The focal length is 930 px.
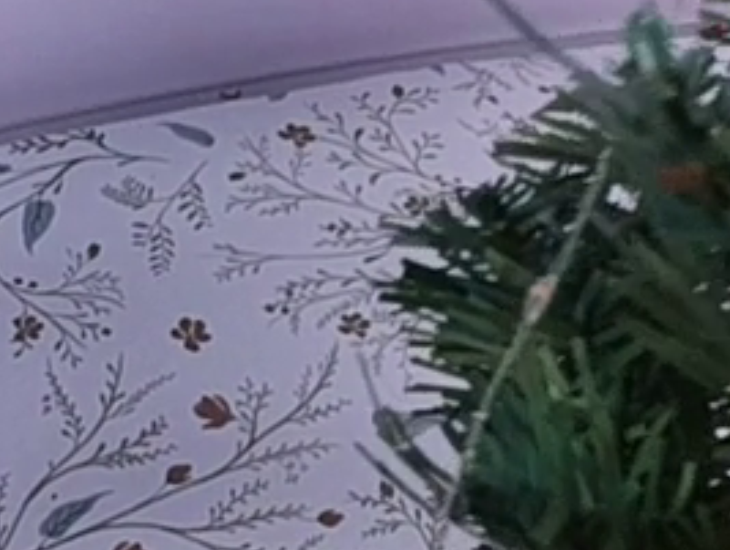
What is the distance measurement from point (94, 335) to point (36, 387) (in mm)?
35

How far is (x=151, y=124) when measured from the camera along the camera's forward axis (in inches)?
18.66

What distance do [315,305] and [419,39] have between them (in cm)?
23.9

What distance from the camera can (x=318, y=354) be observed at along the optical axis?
0.405 meters

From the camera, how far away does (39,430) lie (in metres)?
0.348

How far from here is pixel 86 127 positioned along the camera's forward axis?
462 millimetres

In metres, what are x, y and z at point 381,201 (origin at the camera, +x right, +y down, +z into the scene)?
(0.008, -0.038, 0.478)

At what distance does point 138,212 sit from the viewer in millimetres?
433

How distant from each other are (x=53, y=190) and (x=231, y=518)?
18.6cm

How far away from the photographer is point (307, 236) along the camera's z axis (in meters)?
0.450

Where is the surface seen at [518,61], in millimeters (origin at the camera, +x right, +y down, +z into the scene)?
(101, -139, 596)

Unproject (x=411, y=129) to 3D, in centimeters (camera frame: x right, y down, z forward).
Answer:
(2.7, -8.2, 52.2)

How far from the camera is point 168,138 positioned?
1.540ft

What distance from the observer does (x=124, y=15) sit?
45.7 cm

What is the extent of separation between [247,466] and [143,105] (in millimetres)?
227

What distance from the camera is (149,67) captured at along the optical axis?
0.490 m
